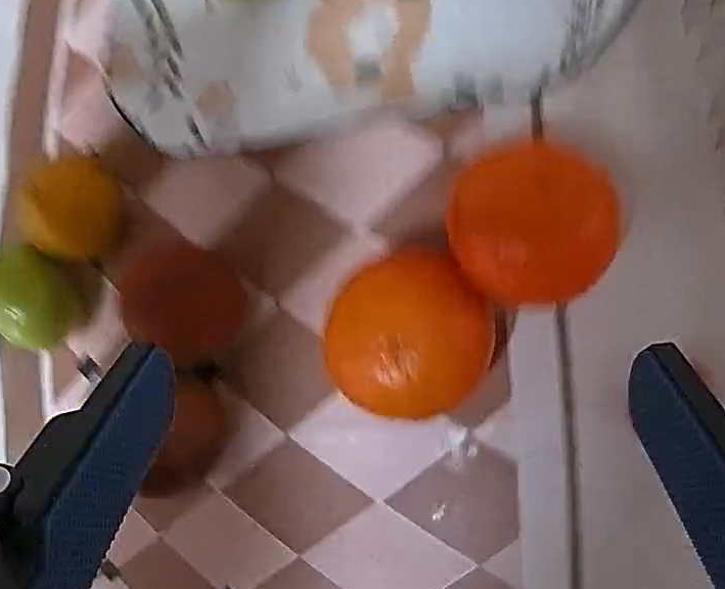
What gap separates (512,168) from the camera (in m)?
0.21

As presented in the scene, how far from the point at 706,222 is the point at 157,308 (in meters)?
0.22

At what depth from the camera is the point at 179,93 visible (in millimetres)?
301

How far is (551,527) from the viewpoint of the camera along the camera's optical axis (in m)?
0.24

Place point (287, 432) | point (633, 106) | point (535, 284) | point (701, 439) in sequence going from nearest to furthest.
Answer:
point (701, 439) < point (535, 284) < point (633, 106) < point (287, 432)

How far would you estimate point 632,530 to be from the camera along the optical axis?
0.23 meters

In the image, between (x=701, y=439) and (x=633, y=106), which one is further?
(x=633, y=106)

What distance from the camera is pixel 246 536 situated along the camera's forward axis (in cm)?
29.0

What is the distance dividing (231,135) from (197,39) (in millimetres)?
72

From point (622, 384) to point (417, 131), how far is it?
13.7cm

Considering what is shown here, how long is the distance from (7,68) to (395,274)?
1.120ft

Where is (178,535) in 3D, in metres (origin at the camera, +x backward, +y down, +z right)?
(-0.305, 0.129, -0.096)

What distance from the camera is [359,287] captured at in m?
0.23

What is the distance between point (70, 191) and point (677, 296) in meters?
0.28

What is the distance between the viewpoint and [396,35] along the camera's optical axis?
0.26m

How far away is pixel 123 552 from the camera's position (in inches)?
12.57

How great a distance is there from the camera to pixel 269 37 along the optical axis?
287 mm

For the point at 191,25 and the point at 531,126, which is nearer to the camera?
the point at 531,126

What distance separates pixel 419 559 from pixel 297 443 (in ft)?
0.25

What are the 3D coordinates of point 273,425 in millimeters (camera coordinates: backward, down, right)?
(-286, 61, -41)

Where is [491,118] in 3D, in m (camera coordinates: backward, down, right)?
(-0.254, -0.073, 0.054)

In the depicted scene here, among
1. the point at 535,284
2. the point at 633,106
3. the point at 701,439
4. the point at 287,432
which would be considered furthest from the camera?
the point at 287,432

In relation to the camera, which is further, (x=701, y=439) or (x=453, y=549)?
(x=453, y=549)
